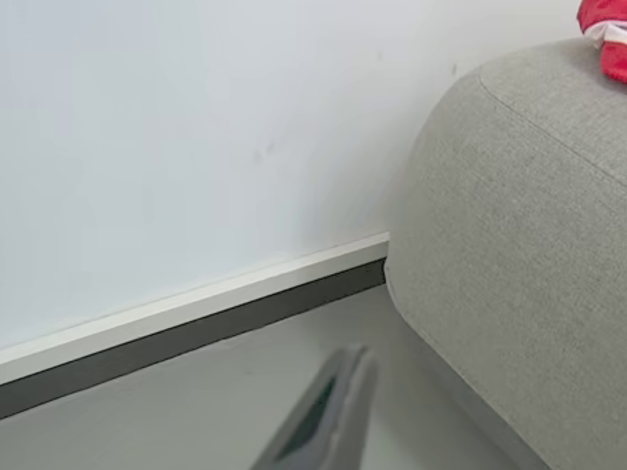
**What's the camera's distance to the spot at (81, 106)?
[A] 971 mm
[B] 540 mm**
[B] 540 mm

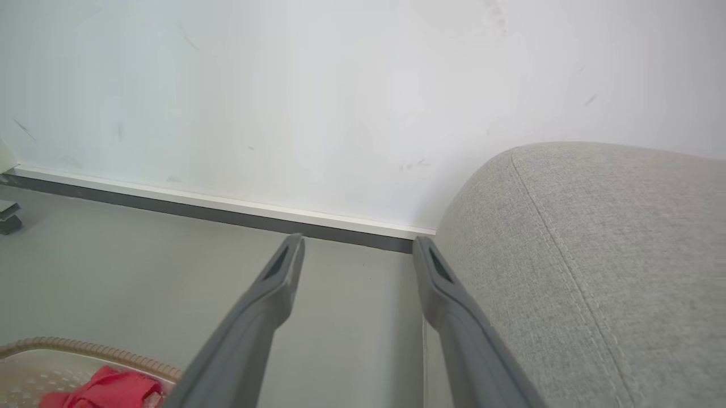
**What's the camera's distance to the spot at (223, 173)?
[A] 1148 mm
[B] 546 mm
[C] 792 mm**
[B] 546 mm

